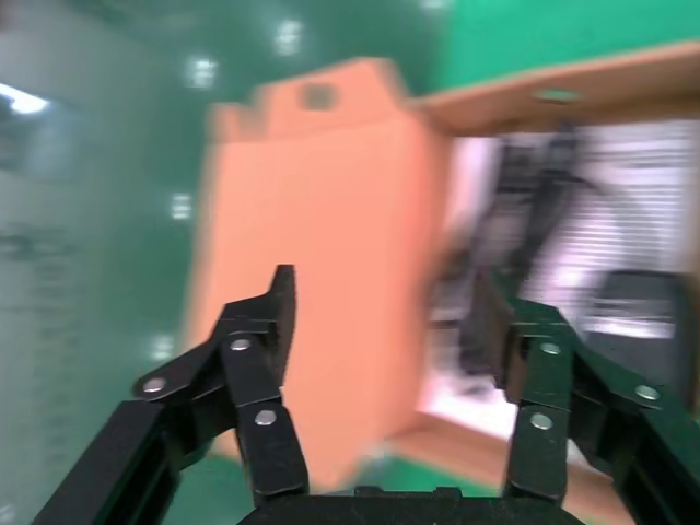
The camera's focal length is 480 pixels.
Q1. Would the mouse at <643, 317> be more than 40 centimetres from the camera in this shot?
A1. nope

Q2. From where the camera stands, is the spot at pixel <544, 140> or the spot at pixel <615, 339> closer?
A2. the spot at pixel <615, 339>

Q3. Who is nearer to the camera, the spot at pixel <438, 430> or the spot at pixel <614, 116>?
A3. the spot at pixel <614, 116>

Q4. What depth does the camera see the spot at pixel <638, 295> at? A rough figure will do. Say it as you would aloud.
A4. twenty-six centimetres

